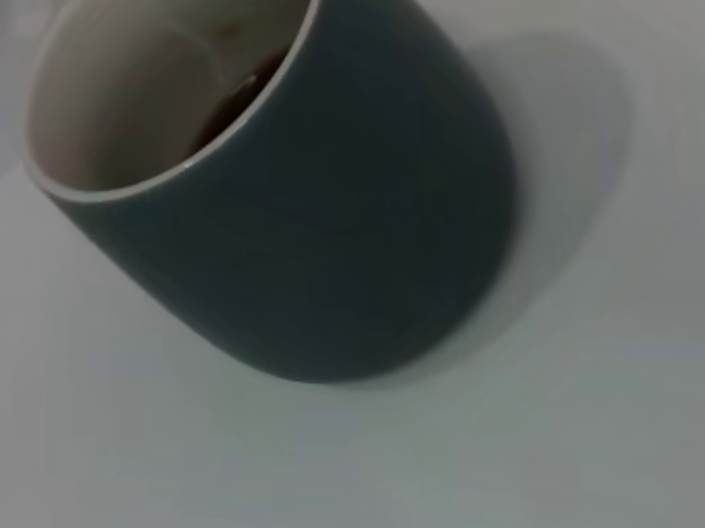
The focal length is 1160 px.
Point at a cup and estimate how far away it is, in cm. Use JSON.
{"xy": [332, 234], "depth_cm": 24.5}
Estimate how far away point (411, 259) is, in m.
0.26
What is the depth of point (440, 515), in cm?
26.8
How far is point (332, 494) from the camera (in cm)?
28.5
